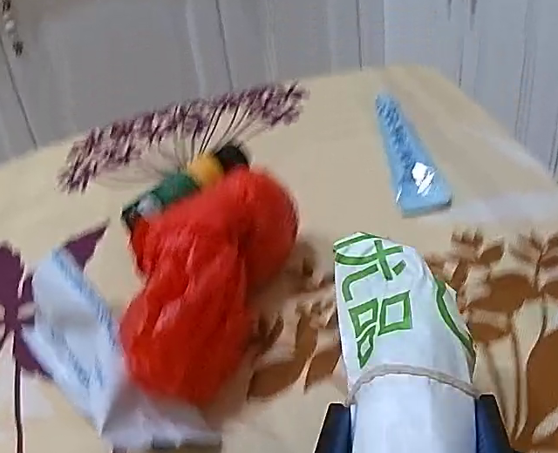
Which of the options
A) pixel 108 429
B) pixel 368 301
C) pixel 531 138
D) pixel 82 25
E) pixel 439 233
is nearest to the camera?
pixel 368 301

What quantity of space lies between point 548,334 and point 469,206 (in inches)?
3.12

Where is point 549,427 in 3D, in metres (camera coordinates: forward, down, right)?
(0.142, 0.062, 0.082)

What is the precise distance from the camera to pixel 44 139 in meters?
1.054

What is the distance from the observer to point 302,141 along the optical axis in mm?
305

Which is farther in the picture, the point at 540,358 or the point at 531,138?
the point at 531,138

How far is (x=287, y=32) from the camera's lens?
1091 millimetres

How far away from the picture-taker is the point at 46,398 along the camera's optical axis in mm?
192

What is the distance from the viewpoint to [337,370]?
17.7cm

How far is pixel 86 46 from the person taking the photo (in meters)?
0.979

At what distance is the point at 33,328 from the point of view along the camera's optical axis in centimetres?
21.2

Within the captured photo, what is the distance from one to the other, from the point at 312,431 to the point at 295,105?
23.3 cm

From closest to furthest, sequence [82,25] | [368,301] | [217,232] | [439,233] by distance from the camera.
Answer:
[368,301]
[217,232]
[439,233]
[82,25]

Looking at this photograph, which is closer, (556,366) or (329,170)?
(556,366)

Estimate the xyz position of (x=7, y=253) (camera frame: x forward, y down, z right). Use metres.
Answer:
(0.278, 0.011, -0.157)

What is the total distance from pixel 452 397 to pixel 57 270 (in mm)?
160

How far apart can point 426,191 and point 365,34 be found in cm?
99.2

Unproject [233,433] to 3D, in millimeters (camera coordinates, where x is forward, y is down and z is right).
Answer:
(167, 67, -17)

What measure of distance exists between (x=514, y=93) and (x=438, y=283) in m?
0.725

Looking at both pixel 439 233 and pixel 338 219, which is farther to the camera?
pixel 338 219

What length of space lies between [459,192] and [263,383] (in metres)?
0.129

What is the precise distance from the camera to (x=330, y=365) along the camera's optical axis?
0.591 feet

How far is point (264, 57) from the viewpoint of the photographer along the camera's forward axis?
3.643 ft
